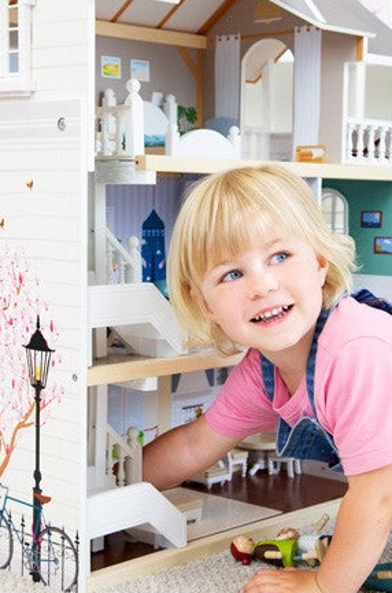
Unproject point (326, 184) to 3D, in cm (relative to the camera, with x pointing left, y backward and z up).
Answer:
(-23, -178, 19)

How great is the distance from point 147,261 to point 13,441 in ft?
1.35

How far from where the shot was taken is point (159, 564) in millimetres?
1307

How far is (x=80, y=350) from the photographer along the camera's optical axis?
1.21 meters

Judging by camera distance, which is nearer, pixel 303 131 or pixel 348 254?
pixel 348 254

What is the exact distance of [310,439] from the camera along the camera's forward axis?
4.19 ft

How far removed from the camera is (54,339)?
4.08 ft

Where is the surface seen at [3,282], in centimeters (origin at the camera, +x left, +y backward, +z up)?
(24, -131, 2)

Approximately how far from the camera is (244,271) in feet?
3.79

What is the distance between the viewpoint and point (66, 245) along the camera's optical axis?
47.8 inches

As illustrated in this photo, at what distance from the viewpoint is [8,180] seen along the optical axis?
4.21 ft

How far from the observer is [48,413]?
1.25m

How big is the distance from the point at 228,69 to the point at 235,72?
1 cm

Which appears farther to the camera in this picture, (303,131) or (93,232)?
(303,131)

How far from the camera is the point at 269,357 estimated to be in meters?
1.25

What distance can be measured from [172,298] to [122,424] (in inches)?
15.1

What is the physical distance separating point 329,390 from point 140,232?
542 mm

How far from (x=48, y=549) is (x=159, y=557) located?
14 cm

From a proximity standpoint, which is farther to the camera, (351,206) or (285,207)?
(351,206)

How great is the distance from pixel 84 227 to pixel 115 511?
0.34m

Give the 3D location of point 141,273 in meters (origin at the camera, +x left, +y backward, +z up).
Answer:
(0.08, -1.44, 0.03)
